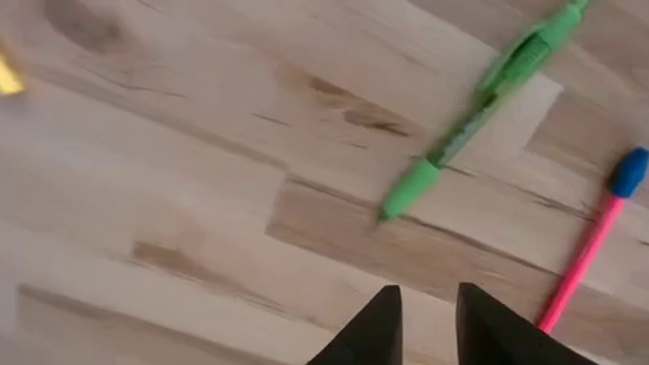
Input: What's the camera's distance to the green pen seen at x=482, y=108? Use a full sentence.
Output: The green pen seen at x=482, y=108 sits 19.3 centimeters from the camera.
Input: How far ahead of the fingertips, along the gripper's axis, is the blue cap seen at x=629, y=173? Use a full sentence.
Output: Along where the gripper points, the separation between its tips and the blue cap seen at x=629, y=173 is 10.3 centimeters.
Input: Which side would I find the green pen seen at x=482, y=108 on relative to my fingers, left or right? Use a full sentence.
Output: In the photo, the green pen seen at x=482, y=108 is found to the right of the gripper.
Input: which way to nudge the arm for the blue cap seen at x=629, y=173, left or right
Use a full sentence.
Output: To bring the tool in line with the blue cap seen at x=629, y=173, nudge it right.
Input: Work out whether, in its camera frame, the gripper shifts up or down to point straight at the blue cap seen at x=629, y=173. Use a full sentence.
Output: The gripper, to aim squarely at the blue cap seen at x=629, y=173, must move in the image up.
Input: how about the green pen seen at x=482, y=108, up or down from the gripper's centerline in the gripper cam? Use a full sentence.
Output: Seen from the hand camera, aiming at the green pen seen at x=482, y=108 calls for a shift up.
